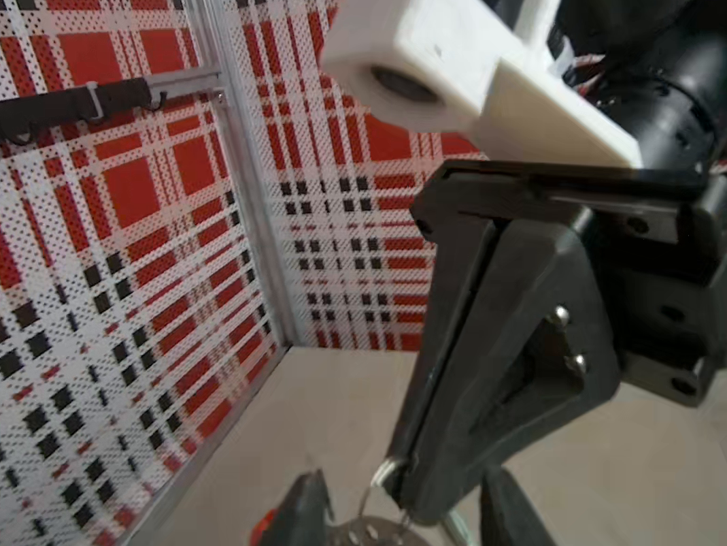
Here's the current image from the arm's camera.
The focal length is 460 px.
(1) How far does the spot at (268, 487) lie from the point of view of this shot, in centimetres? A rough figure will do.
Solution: 61 cm, roughly.
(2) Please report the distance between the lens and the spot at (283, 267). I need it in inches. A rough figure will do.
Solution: I'd say 34 in.
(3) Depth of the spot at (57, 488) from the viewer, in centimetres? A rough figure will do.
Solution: Approximately 56 cm.
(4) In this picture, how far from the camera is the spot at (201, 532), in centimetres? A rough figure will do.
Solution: It's 57 cm away.
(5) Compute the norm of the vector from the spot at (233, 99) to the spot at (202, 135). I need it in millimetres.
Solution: That's roughly 77 mm.
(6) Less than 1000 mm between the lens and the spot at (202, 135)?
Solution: Yes
